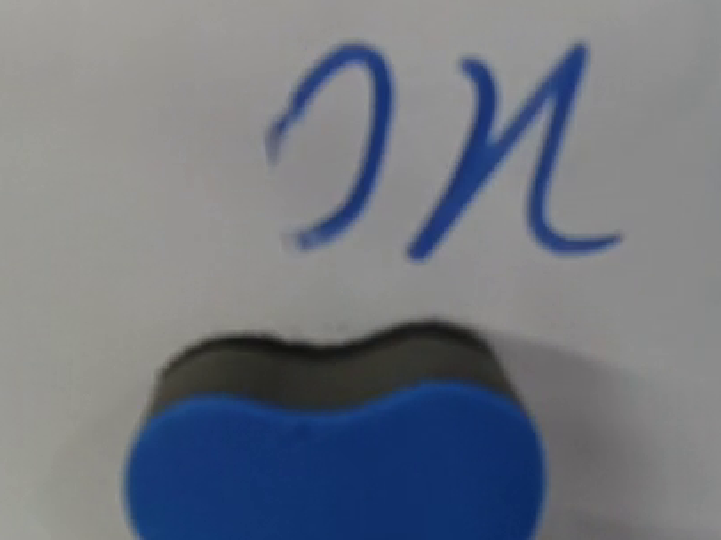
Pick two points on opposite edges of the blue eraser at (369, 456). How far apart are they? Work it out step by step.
Physical span: about 3.9 cm
Edges: (130, 456), (542, 456)
Span in the image = 542 - 130 = 412 px
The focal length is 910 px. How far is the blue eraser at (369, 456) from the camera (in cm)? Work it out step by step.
Distance from the camera = focal length * physical span / span in the image = 910 * 3.9 / 412 = 8.6 cm
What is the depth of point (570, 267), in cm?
9.9
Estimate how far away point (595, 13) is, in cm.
9.1
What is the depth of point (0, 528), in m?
0.10
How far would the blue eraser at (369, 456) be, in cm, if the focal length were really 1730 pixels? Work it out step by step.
Distance from the camera = focal length * physical span / span in the image = 1730 * 3.9 / 412 = 16.4 cm
